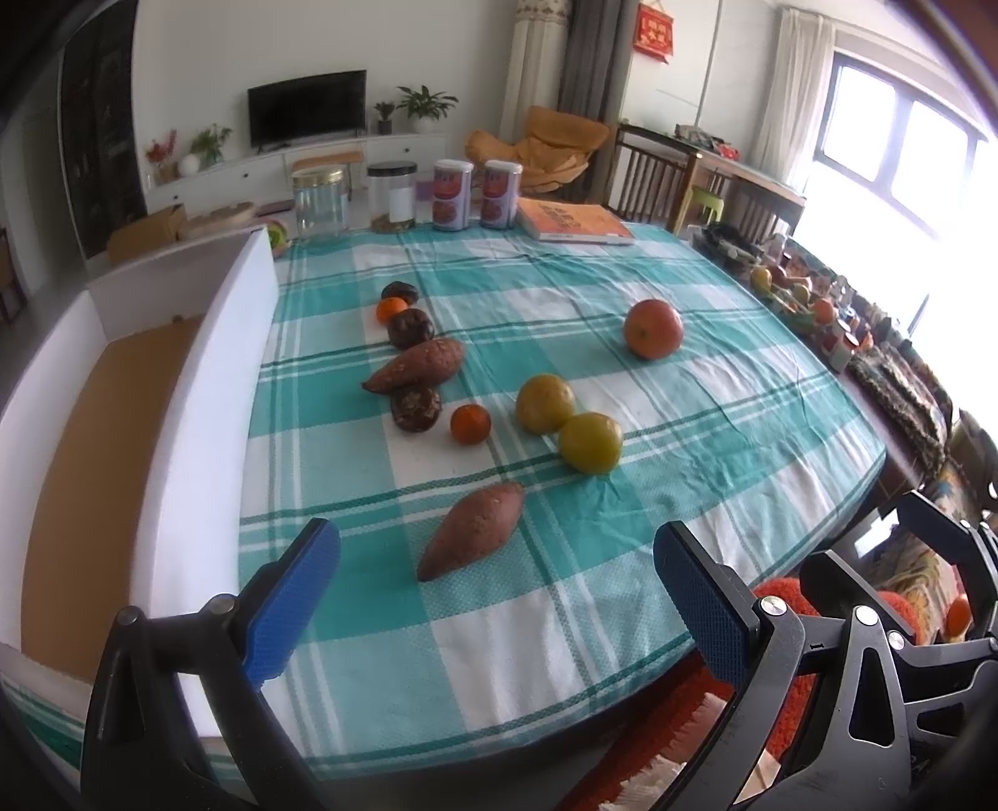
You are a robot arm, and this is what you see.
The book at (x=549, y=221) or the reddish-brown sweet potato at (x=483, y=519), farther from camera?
the book
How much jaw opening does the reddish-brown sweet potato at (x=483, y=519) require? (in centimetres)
around 3.7 centimetres
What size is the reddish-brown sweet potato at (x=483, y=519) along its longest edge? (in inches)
around 2.9 inches
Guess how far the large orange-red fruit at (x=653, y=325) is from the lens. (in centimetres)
around 38.2 centimetres
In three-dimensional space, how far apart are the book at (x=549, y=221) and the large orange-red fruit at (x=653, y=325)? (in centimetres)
around 35.5 centimetres
